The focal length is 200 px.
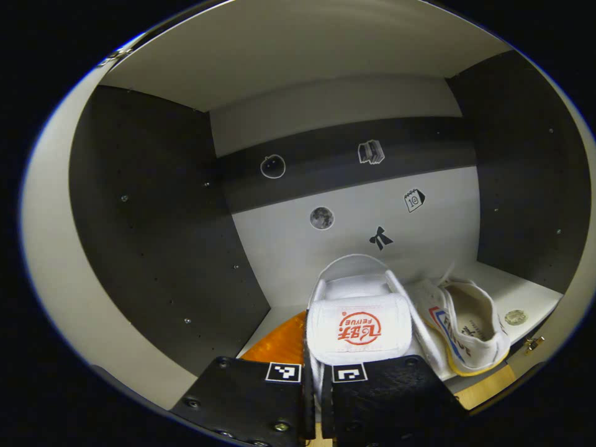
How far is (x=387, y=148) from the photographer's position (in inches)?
10.89

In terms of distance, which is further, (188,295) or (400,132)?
(400,132)

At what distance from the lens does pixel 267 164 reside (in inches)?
12.16

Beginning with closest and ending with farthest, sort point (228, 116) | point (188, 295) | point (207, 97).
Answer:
point (188, 295), point (207, 97), point (228, 116)

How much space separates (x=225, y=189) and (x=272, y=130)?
0.138 meters

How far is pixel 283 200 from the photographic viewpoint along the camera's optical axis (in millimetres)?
321

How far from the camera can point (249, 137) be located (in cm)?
30.0

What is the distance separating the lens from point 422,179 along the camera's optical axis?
28.0 centimetres

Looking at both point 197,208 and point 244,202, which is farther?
point 244,202

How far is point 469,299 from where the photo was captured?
12.8 centimetres

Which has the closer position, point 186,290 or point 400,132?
point 186,290

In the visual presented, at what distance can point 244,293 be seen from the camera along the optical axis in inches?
12.09

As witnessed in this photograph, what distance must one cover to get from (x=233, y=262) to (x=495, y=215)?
0.471 meters

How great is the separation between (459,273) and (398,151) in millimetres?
300

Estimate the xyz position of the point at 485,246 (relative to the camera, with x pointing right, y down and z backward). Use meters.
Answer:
(0.372, 0.053, -0.261)

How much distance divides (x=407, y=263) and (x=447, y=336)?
215 mm

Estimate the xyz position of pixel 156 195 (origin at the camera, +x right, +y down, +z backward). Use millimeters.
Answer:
(-154, -33, -171)

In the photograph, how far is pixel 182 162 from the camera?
223mm

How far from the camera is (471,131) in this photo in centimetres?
21.9

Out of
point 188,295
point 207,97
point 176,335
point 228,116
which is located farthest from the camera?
point 228,116

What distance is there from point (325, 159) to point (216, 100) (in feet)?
0.763

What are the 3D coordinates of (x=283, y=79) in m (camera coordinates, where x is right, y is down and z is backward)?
(-0.035, -0.270, -0.245)

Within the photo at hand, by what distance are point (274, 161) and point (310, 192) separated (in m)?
0.084
